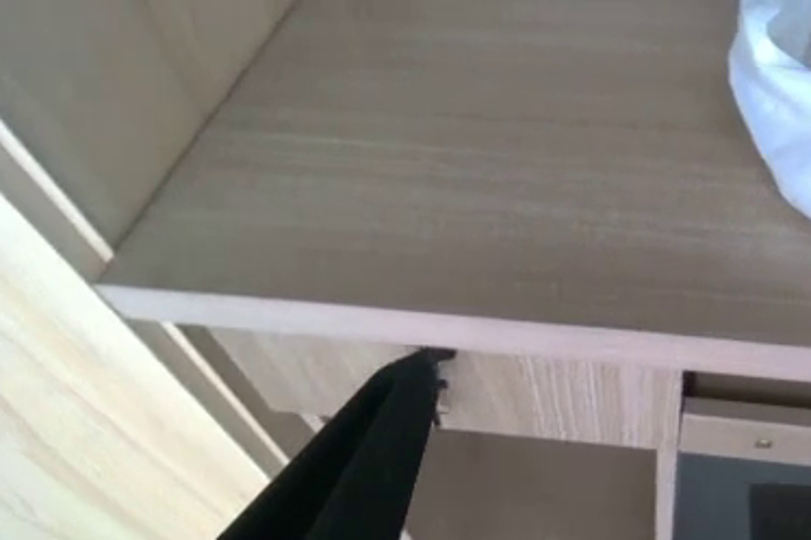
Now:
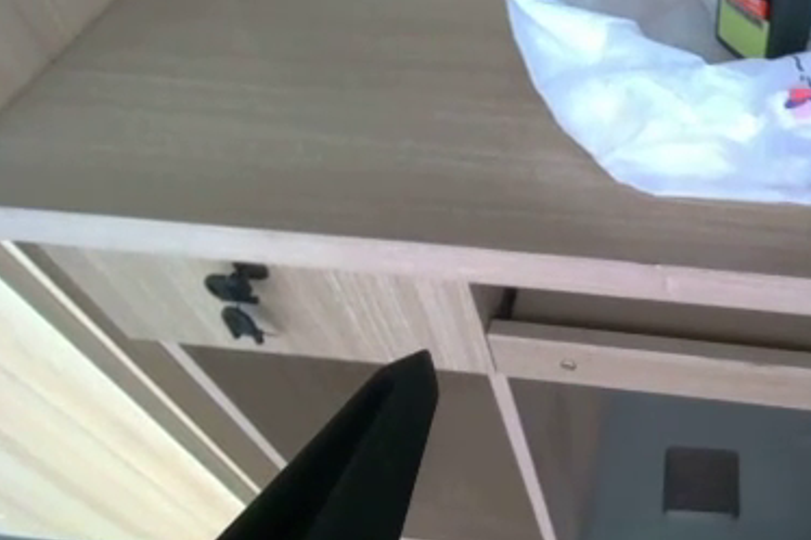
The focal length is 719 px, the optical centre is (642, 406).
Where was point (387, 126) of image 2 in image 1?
[586, 195]
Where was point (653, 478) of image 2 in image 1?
[739, 516]
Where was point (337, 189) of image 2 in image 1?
[550, 269]
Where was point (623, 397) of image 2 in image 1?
hidden
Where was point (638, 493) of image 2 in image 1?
[726, 532]
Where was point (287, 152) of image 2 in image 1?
[484, 226]
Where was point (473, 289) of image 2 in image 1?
[686, 375]
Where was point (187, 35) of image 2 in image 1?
[345, 90]
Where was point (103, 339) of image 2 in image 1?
[240, 410]
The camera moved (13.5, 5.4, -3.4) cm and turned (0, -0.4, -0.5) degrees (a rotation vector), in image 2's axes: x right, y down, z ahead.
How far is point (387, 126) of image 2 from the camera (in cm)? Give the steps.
Match in image 1: (586, 195)
Lens distortion: small
Corrected for the turn = (586, 195) rotated by (0, 0.4, 0.5) degrees = (593, 195)
Disparity in x = 593 − 387 = 206 px
Pixels from centre = 593 − 642 = -49 px
Depth = (focal length × move right − pixels from centre × move ahead) / disparity = (719 × 13.5 − (-49) × (-3.4)) / 206 = (9706.5 − 166.6) / 206 = 9539.9 / 206 = 46.3 cm
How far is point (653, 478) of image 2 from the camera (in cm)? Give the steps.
Match in image 1: (739, 516)
Lens distortion: small
Corrected for the turn = (739, 516) rotated by (0, 0.4, 0.5) degrees = (743, 517)
Disparity in x = 743 − 653 = 90 px
Pixels from centre = 743 − 642 = 101 px
Depth = (focal length × move right − pixels from centre × move ahead) / disparity = (719 × 13.5 − 101 × (-3.4)) / 90 = (9706.5 − (-343.4)) / 90 = 10049.9 / 90 = 111.7 cm
